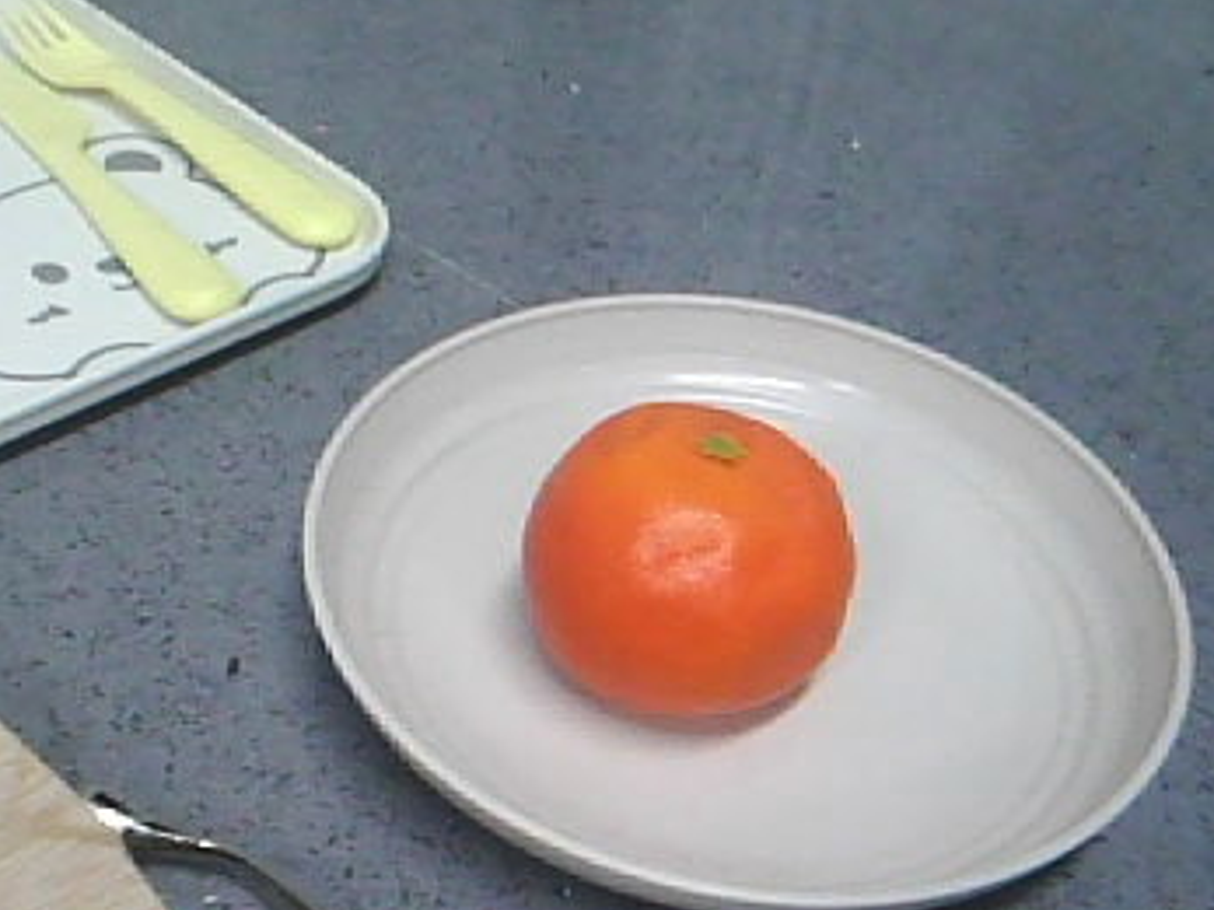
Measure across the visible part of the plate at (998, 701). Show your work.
Physical size ≈ 19.5 cm
Endpoints: (304, 520), (1186, 696)
Size in pixels = √((1186 − 304)² + (696 − 520)²) = 899 px
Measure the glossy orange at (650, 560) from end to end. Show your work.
Physical size ≈ 7.0 cm
Endpoints: (526, 560), (855, 560)
Size in pixels = 855 − 526 = 329 px
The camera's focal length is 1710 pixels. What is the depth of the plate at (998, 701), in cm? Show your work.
Depth = focal length × physical size / size in pixels = 1710 × 19.5 / 899 = 37.1 cm
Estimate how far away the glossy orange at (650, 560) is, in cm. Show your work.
Depth = focal length × physical size / size in pixels = 1710 × 7.0 / 329 = 36.4 cm
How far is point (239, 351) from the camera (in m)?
0.465
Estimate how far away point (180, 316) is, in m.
0.457
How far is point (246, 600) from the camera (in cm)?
39.9
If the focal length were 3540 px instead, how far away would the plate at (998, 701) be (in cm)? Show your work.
Depth = focal length × physical size / size in pixels = 3540 × 19.5 / 899 = 76.8 cm
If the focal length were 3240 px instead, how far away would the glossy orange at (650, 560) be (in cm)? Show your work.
Depth = focal length × physical size / size in pixels = 3240 × 7.0 / 329 = 68.9 cm
